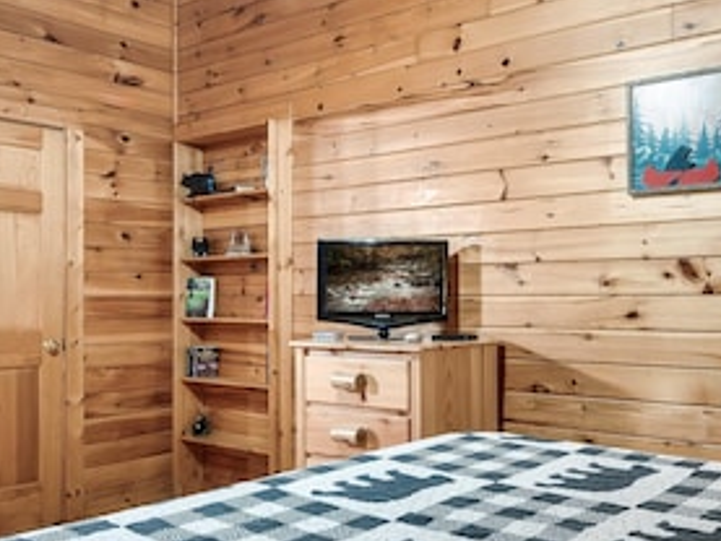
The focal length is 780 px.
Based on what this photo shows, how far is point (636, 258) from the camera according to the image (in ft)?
9.06

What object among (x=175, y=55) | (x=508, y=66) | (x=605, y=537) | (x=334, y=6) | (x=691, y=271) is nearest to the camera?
(x=605, y=537)

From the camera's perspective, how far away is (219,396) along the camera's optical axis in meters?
4.60

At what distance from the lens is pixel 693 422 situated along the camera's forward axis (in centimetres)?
258

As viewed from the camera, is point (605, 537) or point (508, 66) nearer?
point (605, 537)

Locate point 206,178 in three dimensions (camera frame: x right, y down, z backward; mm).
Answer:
(-799, -494, -4618)

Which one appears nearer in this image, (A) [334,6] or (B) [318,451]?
(B) [318,451]

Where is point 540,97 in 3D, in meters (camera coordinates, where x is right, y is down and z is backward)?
(0.72, -0.68, -3.08)

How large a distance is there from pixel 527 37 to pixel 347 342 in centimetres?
141

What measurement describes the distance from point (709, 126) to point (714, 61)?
0.73 feet

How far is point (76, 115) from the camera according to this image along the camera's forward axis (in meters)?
4.34

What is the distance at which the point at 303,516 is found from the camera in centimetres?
149

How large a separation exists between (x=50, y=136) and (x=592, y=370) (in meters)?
2.89

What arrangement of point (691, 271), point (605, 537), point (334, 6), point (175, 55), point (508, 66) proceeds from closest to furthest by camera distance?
point (605, 537) < point (691, 271) < point (508, 66) < point (334, 6) < point (175, 55)

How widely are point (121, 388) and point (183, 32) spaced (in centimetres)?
198

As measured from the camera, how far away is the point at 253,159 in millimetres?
4503

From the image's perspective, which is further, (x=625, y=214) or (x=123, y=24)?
(x=123, y=24)

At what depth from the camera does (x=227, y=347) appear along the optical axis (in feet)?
15.1

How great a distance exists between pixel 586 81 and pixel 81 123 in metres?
2.63

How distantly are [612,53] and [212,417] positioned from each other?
9.79 ft

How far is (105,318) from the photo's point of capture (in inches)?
173

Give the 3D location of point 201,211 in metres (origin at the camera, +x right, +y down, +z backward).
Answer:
(-0.85, -0.32, -4.75)

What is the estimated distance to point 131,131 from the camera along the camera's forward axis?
4.56 metres
